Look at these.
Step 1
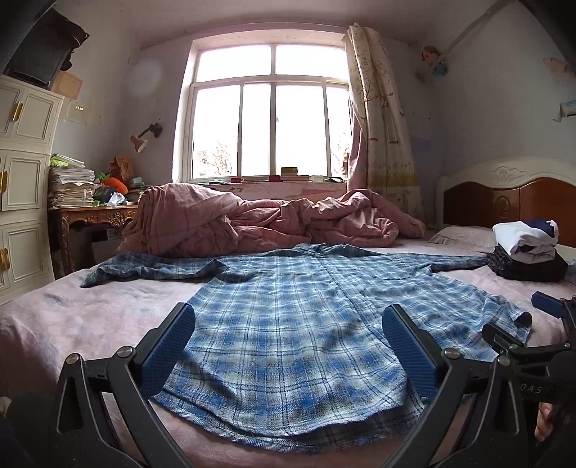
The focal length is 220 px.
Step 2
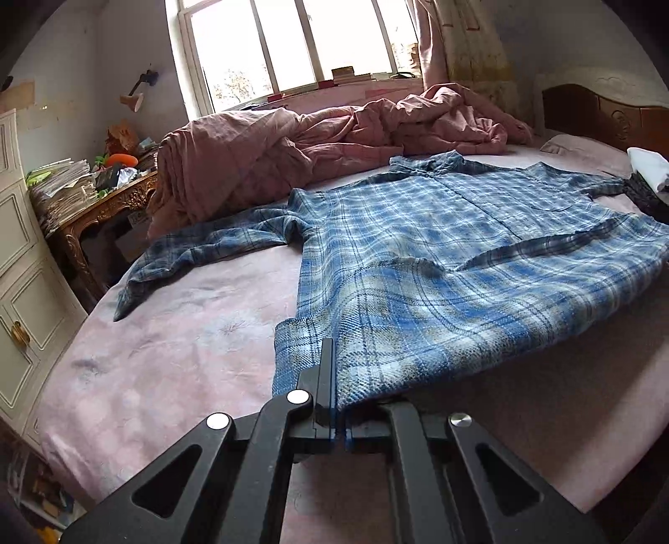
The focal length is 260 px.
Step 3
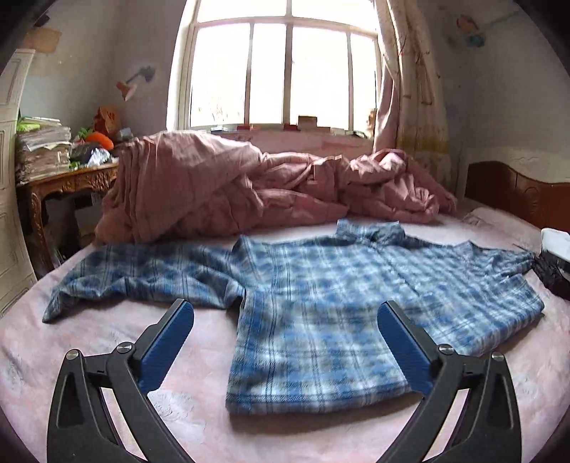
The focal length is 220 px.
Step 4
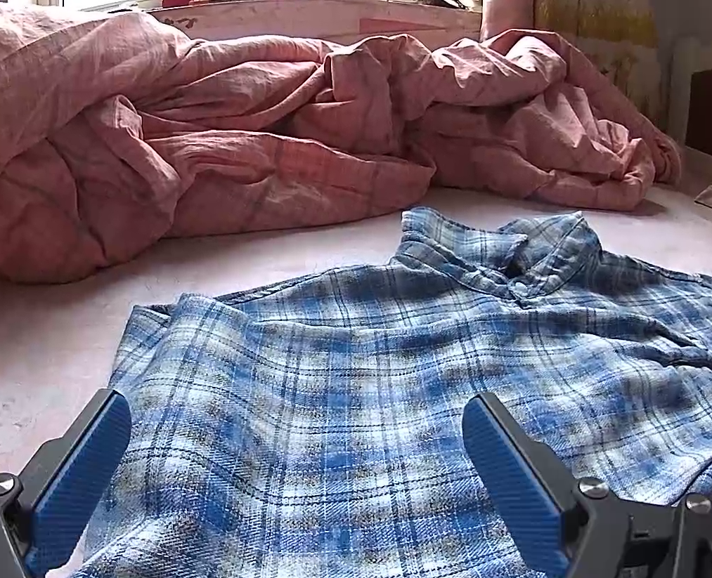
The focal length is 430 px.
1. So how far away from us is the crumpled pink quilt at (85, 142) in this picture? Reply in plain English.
Maybe 29.5 centimetres.
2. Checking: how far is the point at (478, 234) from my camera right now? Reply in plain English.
38.2 centimetres.
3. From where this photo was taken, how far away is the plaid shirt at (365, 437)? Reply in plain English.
20.1 centimetres, roughly.
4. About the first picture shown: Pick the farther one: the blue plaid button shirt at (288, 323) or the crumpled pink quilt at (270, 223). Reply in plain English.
The crumpled pink quilt, it's more distant.
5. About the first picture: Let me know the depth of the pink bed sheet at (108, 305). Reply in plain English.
Approximately 29.4 centimetres.
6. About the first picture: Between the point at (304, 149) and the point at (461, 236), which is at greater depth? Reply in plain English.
That would be the point at (304, 149).
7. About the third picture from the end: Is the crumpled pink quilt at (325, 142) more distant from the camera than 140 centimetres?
No.
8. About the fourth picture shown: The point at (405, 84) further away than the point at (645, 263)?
Yes.
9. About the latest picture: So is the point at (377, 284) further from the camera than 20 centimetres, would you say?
Yes.
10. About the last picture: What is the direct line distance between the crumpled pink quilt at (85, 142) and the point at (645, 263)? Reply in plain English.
About 54.8 centimetres apart.
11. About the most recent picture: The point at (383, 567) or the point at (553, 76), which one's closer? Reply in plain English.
The point at (383, 567) is in front.
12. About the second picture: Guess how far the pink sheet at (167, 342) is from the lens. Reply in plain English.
It's 23.3 centimetres away.
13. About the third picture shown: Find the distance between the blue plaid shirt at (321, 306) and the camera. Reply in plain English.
The depth is 26.5 centimetres.
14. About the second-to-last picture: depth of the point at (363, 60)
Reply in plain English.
Depth: 115.6 centimetres.
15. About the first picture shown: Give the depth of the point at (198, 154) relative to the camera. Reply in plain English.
Maybe 169.5 centimetres.
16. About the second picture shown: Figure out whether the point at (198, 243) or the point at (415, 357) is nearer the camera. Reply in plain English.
The point at (415, 357) is the nearer one.
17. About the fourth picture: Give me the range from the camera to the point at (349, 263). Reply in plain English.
Roughly 37.1 centimetres from the viewpoint.
